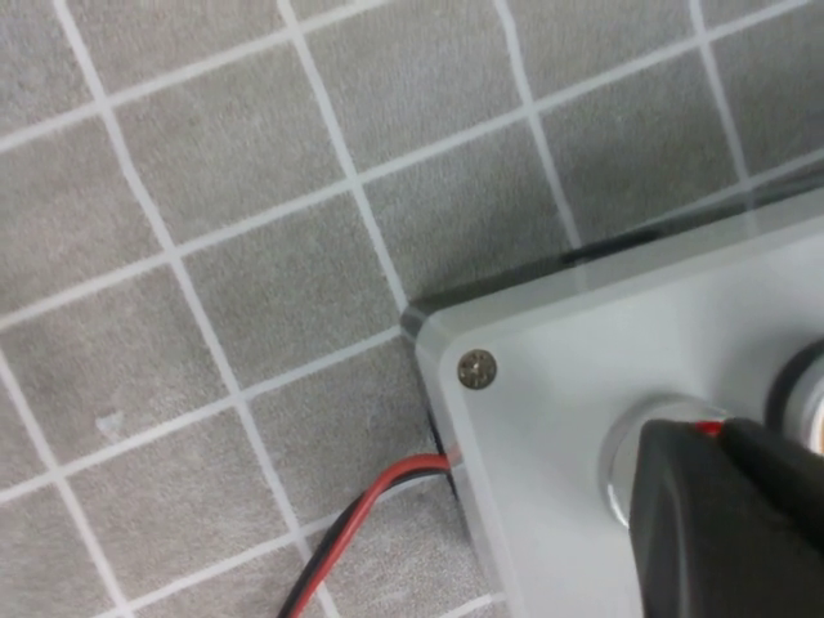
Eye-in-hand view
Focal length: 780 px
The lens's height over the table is 195 mm.
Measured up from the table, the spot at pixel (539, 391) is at 65 mm.
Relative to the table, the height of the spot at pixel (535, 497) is 65 mm.
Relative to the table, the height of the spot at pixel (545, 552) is 65 mm.
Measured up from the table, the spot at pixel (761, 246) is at 65 mm.
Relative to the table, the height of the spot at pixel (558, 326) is 65 mm.
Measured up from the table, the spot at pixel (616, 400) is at 66 mm.
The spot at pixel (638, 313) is 65 mm above the table.
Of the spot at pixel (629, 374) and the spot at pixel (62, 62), the spot at pixel (62, 62) is lower.
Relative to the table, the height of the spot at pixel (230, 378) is 0 mm.
